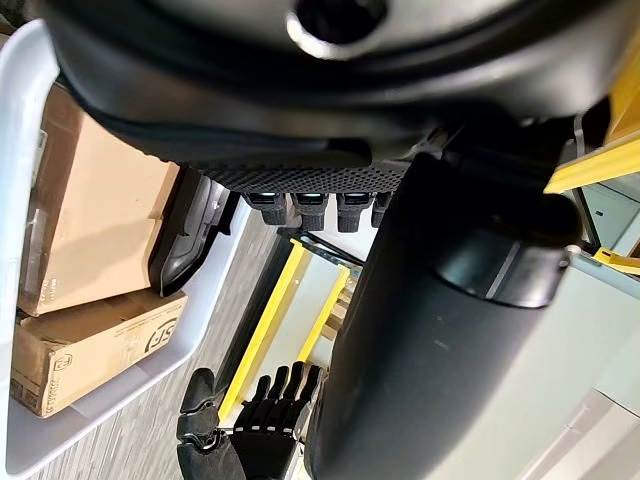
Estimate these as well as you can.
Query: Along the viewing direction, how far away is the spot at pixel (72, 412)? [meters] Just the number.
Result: 0.466
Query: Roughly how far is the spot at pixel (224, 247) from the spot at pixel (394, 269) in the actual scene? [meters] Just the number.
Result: 0.587
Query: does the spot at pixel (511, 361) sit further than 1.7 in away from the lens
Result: yep
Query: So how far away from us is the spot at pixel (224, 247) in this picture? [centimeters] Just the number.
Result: 59.8
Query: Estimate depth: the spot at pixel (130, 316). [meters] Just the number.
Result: 0.490
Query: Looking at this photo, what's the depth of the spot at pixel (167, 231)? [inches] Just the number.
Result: 19.2
